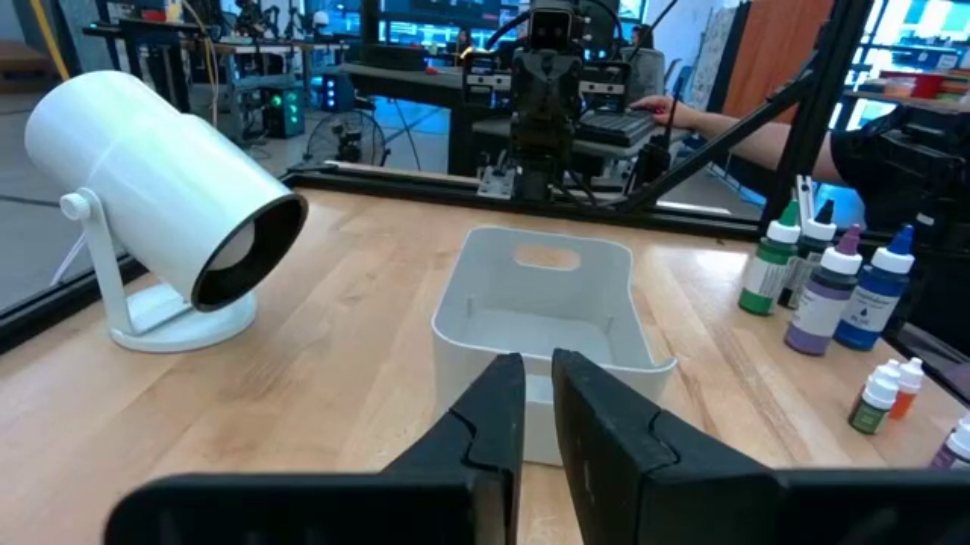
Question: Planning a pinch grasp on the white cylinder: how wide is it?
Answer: approx. 9.9 centimeters

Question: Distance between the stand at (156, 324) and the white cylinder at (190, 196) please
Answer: approx. 12.1 centimeters

